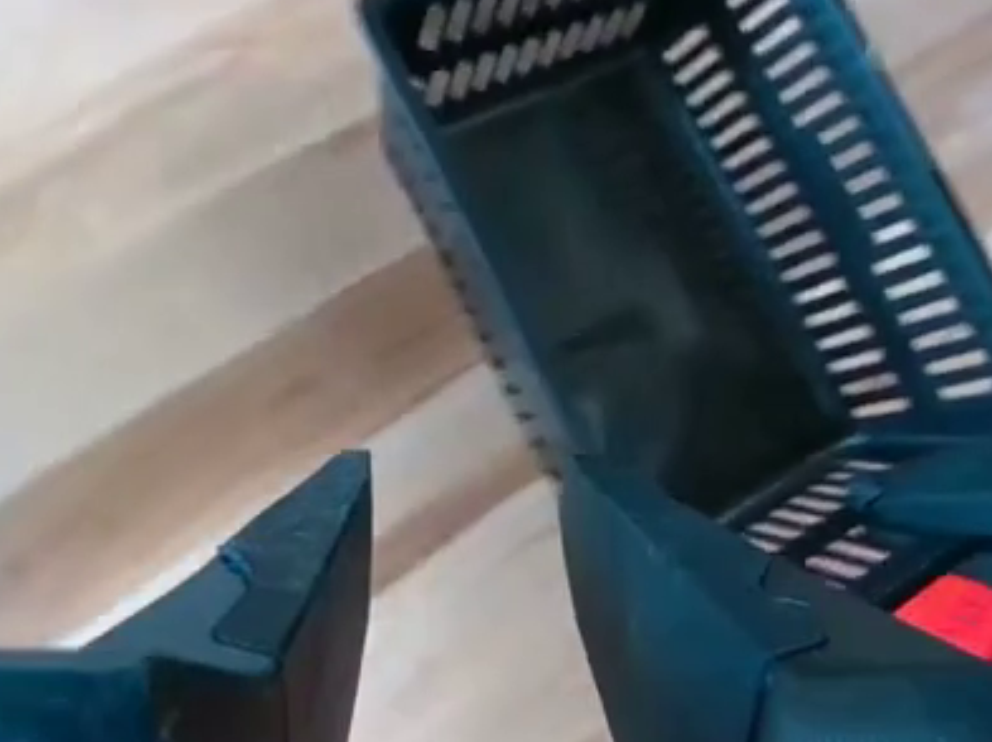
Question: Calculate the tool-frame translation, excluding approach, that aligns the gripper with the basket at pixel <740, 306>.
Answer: 111 mm right / 31 mm down

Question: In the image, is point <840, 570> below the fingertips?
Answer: yes

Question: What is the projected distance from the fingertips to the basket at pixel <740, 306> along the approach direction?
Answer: ~189 mm

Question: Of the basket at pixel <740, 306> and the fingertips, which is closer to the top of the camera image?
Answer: the basket at pixel <740, 306>

